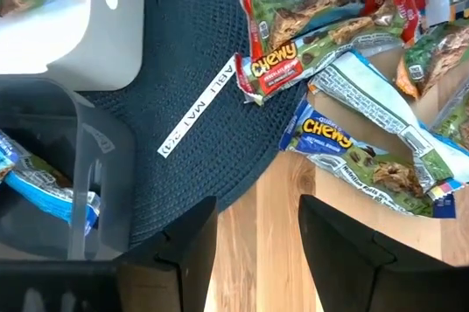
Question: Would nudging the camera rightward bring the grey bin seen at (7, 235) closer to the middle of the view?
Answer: no

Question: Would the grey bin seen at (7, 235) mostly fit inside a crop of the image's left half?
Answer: yes

